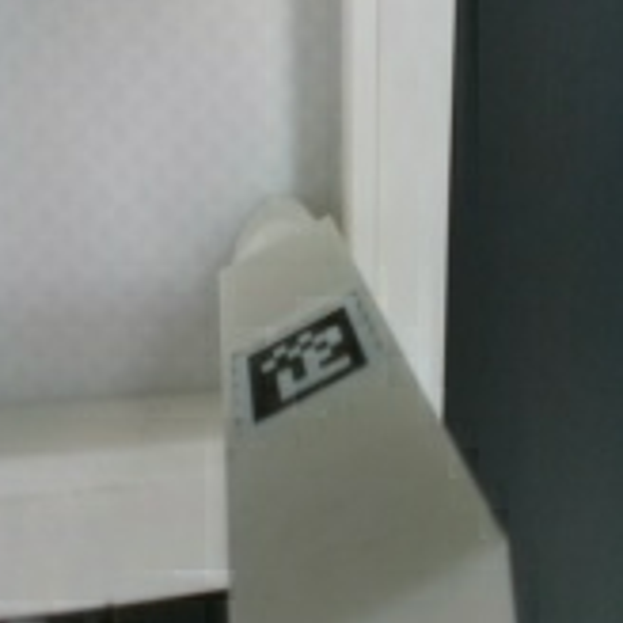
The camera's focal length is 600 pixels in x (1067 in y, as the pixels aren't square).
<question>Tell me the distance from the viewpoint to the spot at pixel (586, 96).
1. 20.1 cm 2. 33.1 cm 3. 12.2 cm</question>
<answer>1. 20.1 cm</answer>
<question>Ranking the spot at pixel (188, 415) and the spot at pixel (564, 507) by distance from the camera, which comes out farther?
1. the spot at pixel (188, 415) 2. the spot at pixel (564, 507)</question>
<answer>2. the spot at pixel (564, 507)</answer>
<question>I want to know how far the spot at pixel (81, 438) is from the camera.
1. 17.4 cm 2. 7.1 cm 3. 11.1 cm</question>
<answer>1. 17.4 cm</answer>
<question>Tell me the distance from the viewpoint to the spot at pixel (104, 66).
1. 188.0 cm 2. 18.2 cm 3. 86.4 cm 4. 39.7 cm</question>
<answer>2. 18.2 cm</answer>
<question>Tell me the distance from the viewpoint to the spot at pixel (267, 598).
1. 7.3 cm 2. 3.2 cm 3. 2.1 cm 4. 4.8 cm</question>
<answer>1. 7.3 cm</answer>
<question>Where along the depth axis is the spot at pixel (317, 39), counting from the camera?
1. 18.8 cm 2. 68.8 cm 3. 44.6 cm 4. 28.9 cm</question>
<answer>1. 18.8 cm</answer>
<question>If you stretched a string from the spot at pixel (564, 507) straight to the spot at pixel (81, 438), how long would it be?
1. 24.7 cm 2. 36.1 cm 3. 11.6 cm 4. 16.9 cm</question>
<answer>4. 16.9 cm</answer>
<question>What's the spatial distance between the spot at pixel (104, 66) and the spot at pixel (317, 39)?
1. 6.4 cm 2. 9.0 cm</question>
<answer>1. 6.4 cm</answer>
